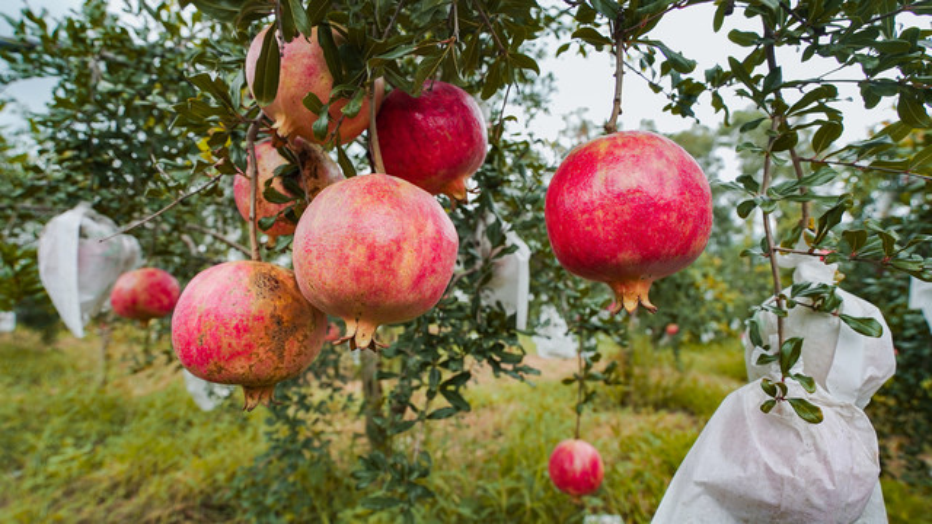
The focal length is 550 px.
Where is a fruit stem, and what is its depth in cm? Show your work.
Location: (254, 189)
Edges: (252, 121), (254, 259)
Size in the image = √((254 − 252)² + (259 − 121)²) = 138 px
Real size ≈ 8.3 cm
Depth = focal length × real size / size in the image = 550 × 8.3 / 138 = 33.1 cm
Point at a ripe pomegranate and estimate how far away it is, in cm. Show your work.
Location: (628, 213)
Edges: (587, 277), (673, 143)
Size in the image = √((673 − 587)² + (277 − 143)²) = 159 px
Real size ≈ 8.5 cm
Depth = focal length × real size / size in the image = 550 × 8.5 / 159 = 29.4 cm
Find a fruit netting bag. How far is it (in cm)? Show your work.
Location: (82, 264)
Edges: (72, 332), (89, 205)
Size in the image = √((89 − 72)² + (332 − 205)²) = 128 px
Real size ≈ 18.8 cm
Depth = focal length × real size / size in the image = 550 × 18.8 / 128 = 80.8 cm
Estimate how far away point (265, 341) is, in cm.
30.6
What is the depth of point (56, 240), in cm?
76.3
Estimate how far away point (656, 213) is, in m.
0.287
